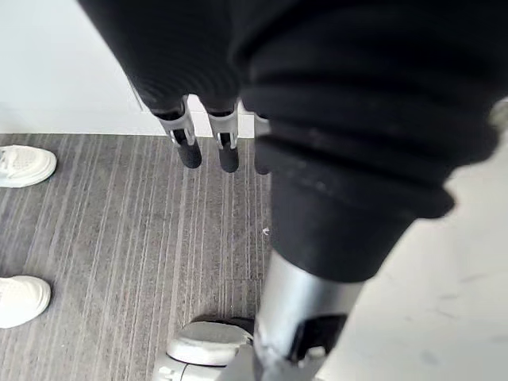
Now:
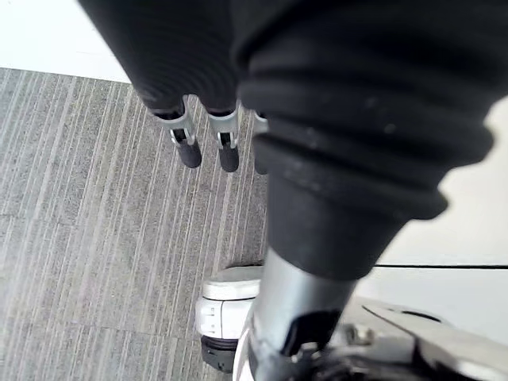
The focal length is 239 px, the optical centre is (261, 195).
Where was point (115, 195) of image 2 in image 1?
[65, 237]
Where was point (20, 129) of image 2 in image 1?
out of view
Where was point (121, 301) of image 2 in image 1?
[71, 350]
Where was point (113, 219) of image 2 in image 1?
[62, 262]
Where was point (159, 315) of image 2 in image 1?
[114, 360]
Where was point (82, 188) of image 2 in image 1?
[32, 234]
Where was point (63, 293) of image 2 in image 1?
[9, 350]
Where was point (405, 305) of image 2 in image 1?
hidden
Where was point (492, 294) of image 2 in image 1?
hidden
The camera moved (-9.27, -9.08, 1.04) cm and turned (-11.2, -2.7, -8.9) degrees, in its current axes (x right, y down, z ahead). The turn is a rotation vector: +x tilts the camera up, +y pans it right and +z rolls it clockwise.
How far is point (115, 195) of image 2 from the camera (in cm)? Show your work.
In image 1: (65, 237)
Lens distortion: small
Without the rotation = (65, 237) rotated by (11.2, 2.7, 8.9) degrees = (83, 161)
Disparity in y = 161 − 195 = -34 px
Pixels from centre = 161 − 195 = -34 px
Depth = (focal length × move down − pixels from centre × move ahead) / disparity = (239 × (-9.08) − (-34) × 1.04) / (-34) = (-2170.12 − (-35.36)) / (-34) = -2134.76 / (-34) = 62.8 cm
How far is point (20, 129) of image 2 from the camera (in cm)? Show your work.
In image 1: out of view, so can't triangulate
Estimated depth ≈ 63.5 cm
